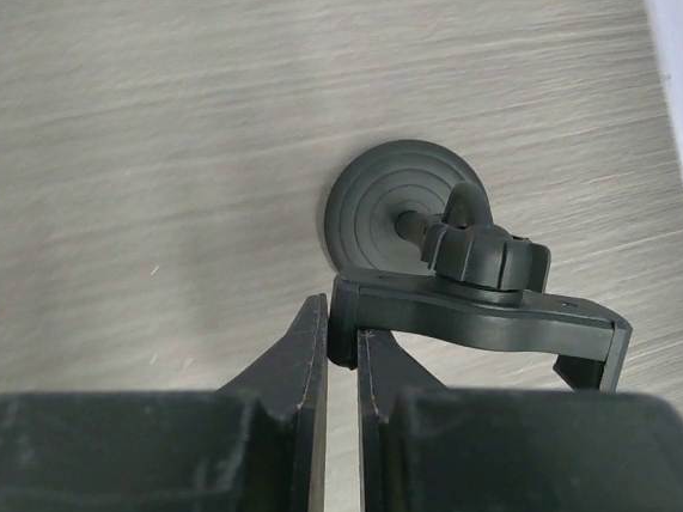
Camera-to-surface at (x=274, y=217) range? 32.0 cm
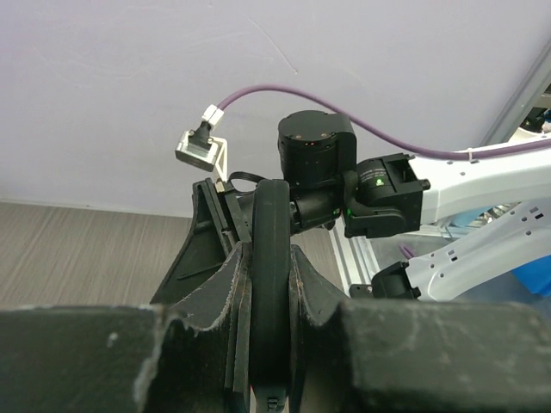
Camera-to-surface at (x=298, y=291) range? 9.1 cm
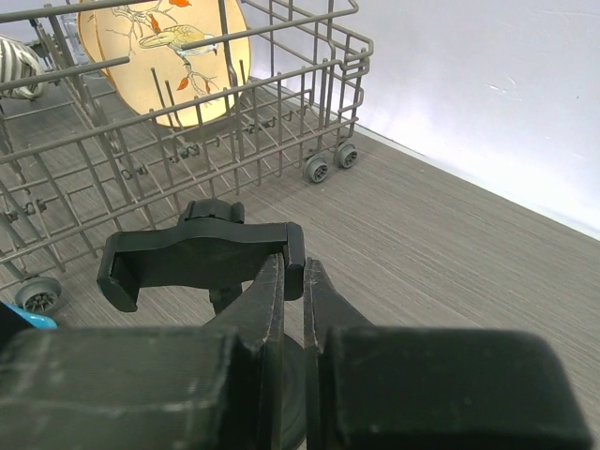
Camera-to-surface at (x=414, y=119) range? 54.2 cm
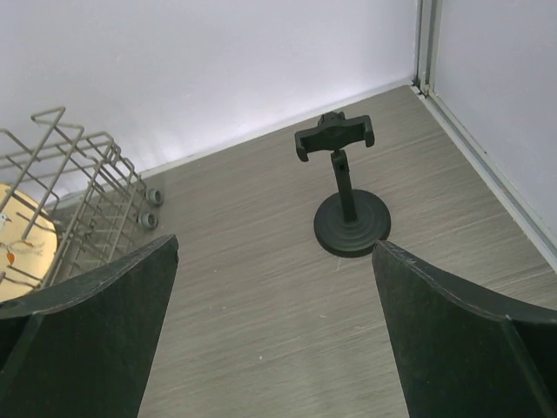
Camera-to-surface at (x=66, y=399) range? 7.7 cm
